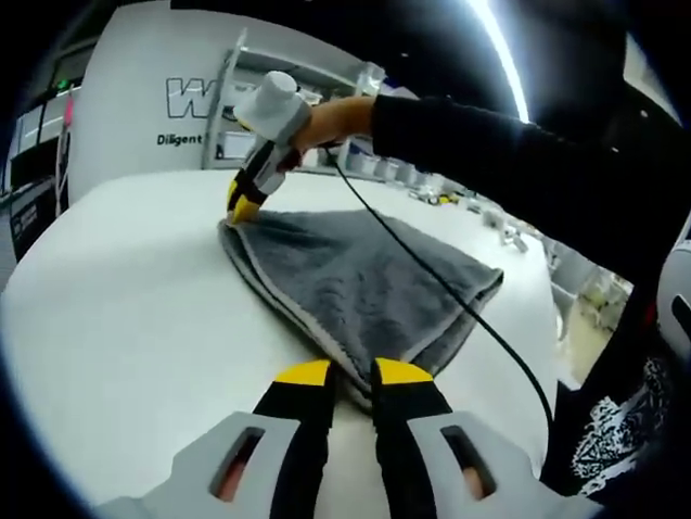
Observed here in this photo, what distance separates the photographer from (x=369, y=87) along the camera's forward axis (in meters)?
2.318

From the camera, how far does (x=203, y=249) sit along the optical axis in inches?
9.32

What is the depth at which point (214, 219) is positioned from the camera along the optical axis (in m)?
0.325

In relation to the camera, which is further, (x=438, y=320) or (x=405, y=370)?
(x=438, y=320)

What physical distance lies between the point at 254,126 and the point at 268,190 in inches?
3.40

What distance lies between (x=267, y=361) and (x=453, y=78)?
4.202 meters

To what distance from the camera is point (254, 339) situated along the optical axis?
0.144 metres

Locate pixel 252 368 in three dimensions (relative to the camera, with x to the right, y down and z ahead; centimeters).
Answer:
(-5.8, 6.7, 12.2)

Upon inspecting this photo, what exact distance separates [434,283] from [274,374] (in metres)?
0.190

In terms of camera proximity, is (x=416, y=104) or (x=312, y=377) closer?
(x=312, y=377)

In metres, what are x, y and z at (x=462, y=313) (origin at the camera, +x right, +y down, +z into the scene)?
(0.114, 0.053, 0.200)

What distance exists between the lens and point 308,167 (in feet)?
8.122

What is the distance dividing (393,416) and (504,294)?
0.329m

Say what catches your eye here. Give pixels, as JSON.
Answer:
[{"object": "white table", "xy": [129, 315]}]

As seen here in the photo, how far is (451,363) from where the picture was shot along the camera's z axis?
0.156 meters

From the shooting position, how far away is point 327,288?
0.192 meters

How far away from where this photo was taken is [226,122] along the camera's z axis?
1974 millimetres

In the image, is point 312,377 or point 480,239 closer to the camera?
point 312,377
